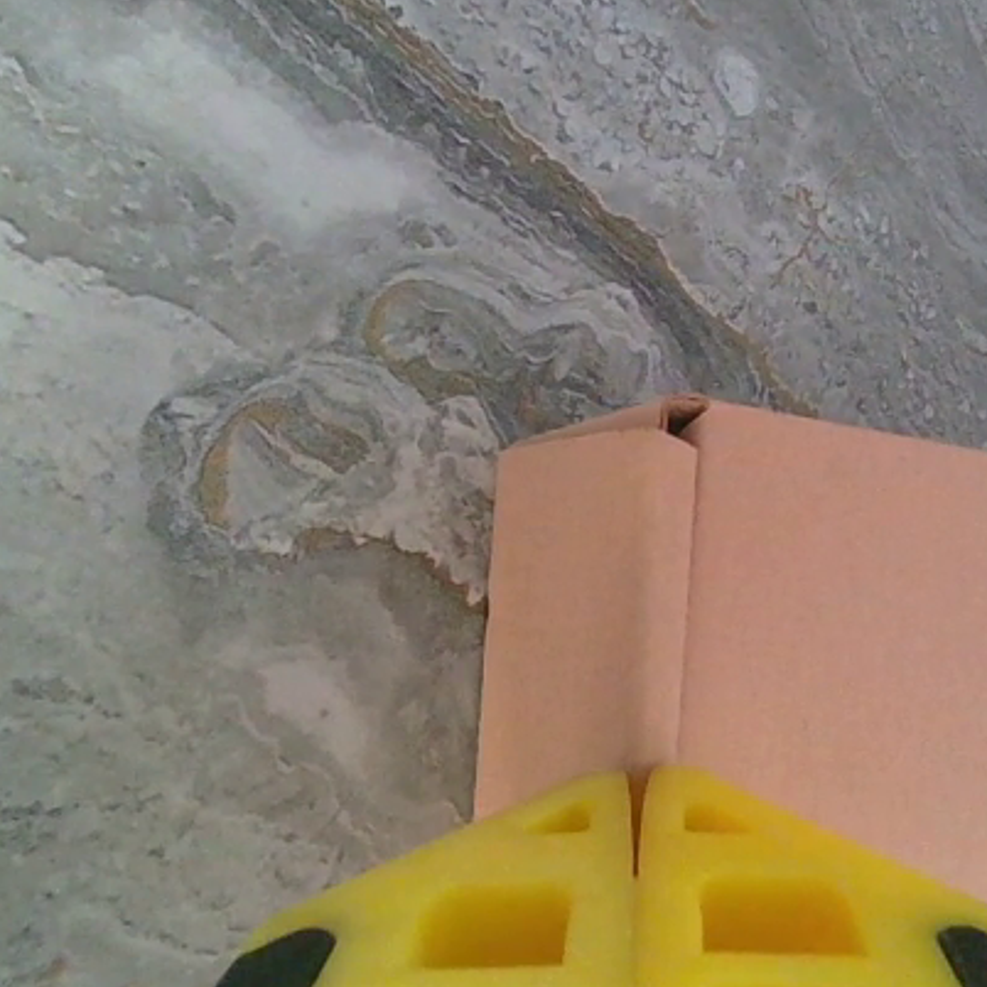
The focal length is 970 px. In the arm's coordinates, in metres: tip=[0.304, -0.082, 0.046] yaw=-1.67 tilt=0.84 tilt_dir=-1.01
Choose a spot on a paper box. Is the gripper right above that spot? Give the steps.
Paper box: pixel (971, 686)
Spot straight below the gripper: (433, 753)
Gap right in the image ≈ 0.053 m
Gap up in the image ≈ 0.008 m
Image right, in the arm's axes = (cos(yaw), sin(yaw)) = (cos(-1.67), sin(-1.67)) = (-0.099, -0.995)
Image up, in the arm's axes = (-sin(yaw), cos(yaw)) = (0.995, -0.099)
Move = gap right * image right + gap up * image up = 0.053 * (-0.099, -0.995) + 0.008 * (0.995, -0.099) = (0.003, -0.054) m
Target = tip + move = (0.304, -0.082) + (0.003, -0.054) = (0.307, -0.136) m
Length of the move = sqrt(0.003^2 + (-0.054)^2) = 0.054 m
Lined up (within 0.02 m)? 0.054 >= 0.02, so no
